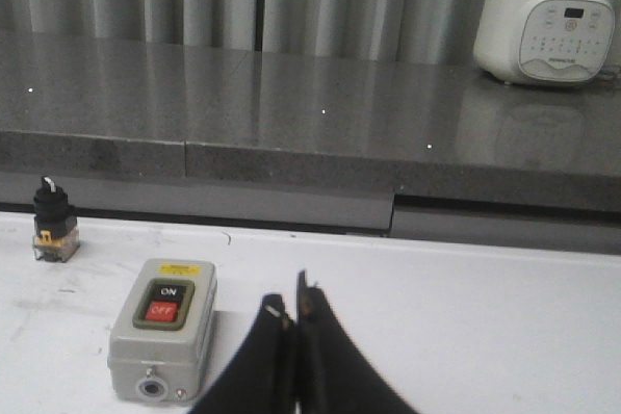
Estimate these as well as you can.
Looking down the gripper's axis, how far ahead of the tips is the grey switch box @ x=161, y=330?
17.6 centimeters
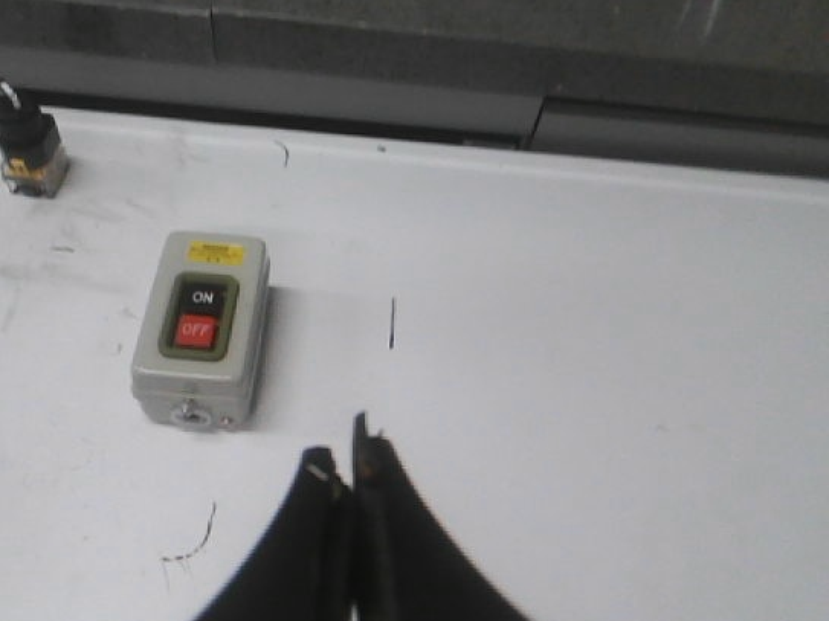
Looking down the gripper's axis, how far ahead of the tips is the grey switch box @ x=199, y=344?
23.3 centimeters
